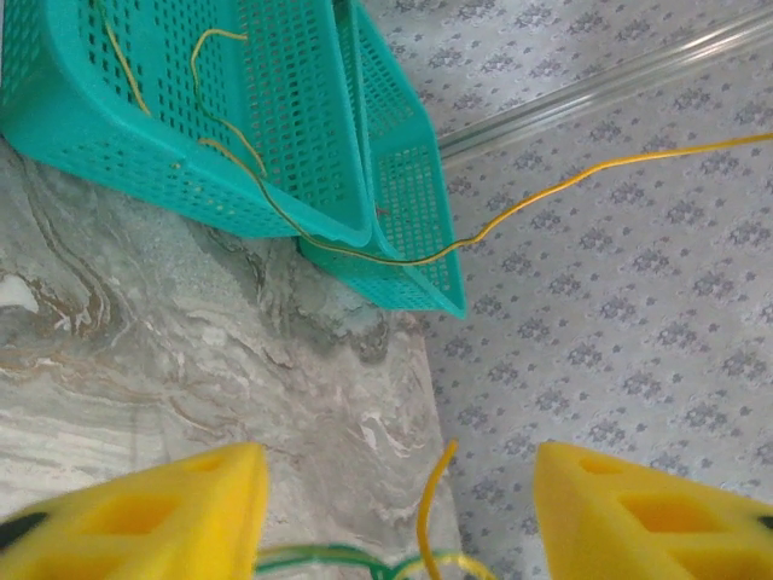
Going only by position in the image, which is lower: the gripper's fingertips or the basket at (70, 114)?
The gripper's fingertips

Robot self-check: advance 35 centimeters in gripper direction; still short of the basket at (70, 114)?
No

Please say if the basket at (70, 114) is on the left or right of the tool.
Left

